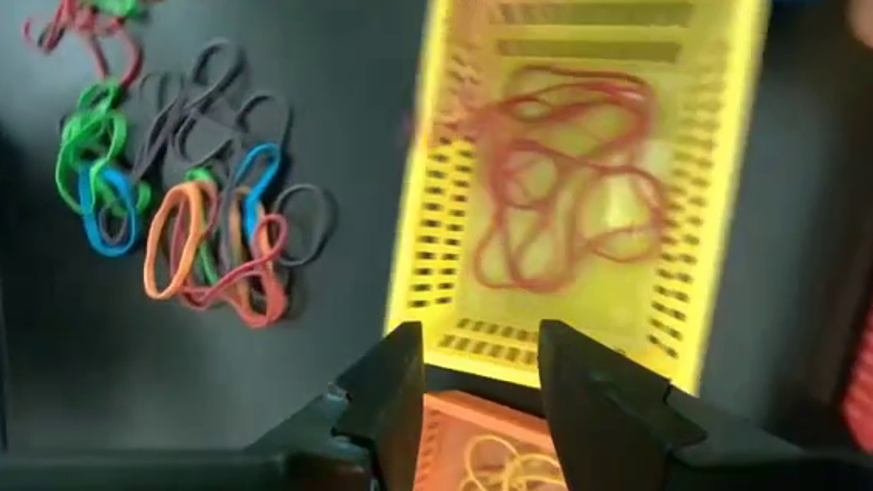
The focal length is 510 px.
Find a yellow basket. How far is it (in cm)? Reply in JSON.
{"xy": [435, 217], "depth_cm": 21.8}
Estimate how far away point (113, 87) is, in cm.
32.5
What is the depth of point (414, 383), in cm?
8.8
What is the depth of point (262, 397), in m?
0.292
